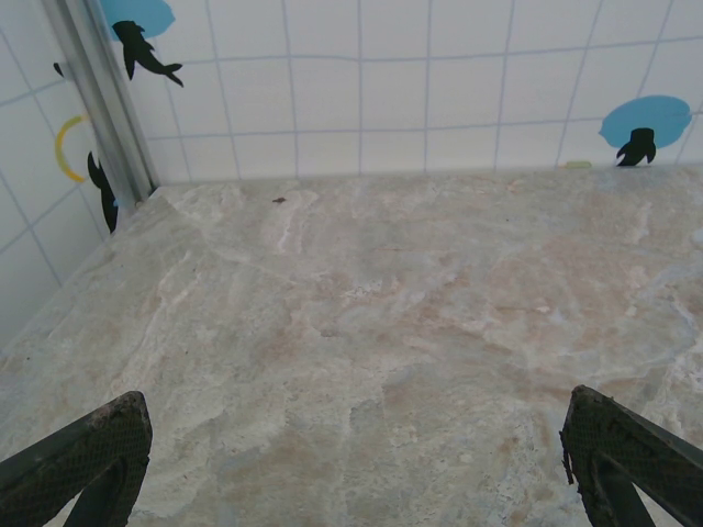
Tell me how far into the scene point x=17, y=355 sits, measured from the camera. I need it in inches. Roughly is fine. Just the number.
11
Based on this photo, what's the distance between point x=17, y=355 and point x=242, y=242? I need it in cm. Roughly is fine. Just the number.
18
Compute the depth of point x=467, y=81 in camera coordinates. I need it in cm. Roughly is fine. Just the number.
44
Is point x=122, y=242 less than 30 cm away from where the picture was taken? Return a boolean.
False
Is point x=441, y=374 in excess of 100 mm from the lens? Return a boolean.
True
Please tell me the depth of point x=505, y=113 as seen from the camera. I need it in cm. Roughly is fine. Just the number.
46
